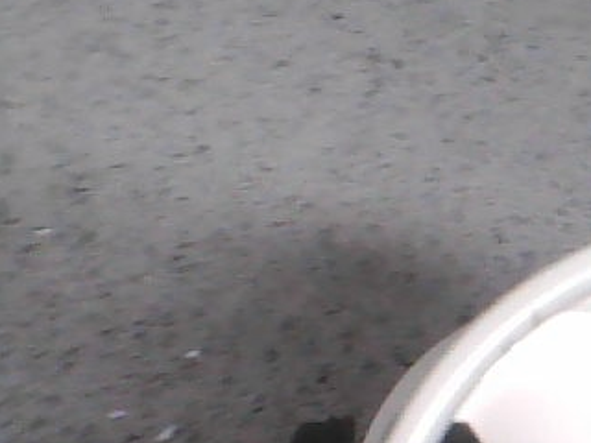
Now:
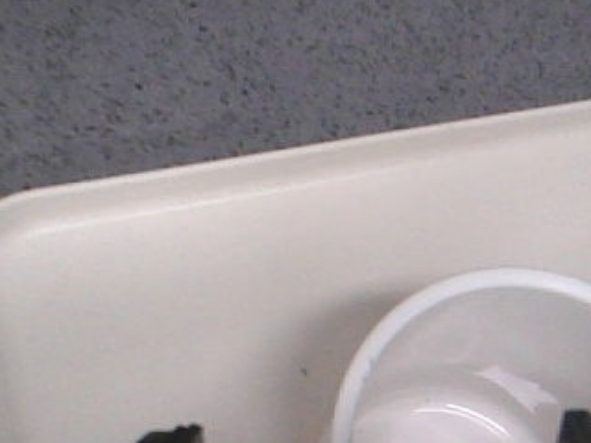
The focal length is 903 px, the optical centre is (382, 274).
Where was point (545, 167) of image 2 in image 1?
out of view
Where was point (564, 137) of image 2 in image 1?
out of view
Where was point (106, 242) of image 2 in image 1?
out of view
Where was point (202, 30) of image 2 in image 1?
out of view
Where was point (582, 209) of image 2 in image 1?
out of view
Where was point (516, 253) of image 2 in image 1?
out of view
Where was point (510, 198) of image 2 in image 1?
out of view
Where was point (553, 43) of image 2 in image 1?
out of view
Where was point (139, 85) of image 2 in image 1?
out of view
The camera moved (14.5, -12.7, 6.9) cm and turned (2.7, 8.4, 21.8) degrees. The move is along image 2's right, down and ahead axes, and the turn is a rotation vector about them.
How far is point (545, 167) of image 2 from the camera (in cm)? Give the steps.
In image 1: out of view, so can't triangulate
Estimated depth ≈ 33.5 cm
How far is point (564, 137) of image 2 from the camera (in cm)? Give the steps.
In image 1: out of view, so can't triangulate
Estimated depth ≈ 34.1 cm
